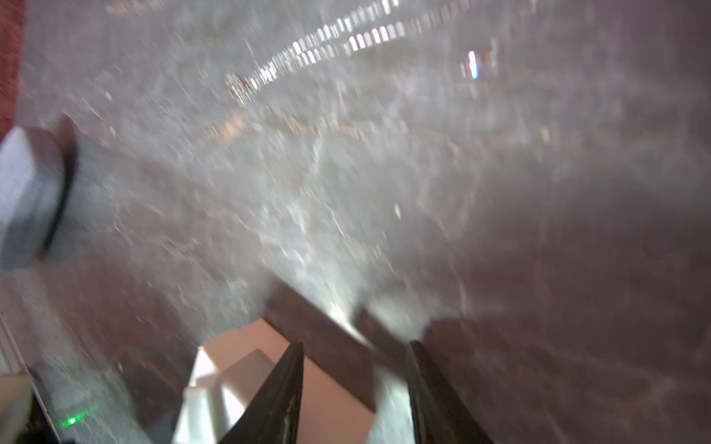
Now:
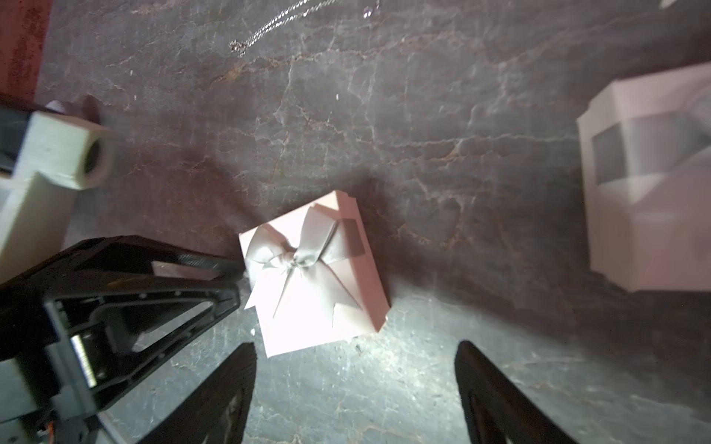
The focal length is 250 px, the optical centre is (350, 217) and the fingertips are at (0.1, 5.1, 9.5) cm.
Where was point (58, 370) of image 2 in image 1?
out of view
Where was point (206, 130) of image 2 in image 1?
[194, 203]
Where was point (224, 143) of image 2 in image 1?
[217, 230]
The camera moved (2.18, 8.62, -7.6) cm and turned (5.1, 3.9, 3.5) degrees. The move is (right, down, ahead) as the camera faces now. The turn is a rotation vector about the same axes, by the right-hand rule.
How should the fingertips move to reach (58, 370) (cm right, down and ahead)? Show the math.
Same point in image 1: out of view, so can't triangulate
Estimated depth ≈ 11.4 cm
Right of the camera ≈ -13.4 cm
Down from the camera ≈ 6.6 cm
Offset = (right, down, depth) - fingertips = (-13.4, 6.6, 11.4) - (0.1, 5.1, 9.5) = (-13.5, 1.5, 1.9) cm
Between the fingers? no
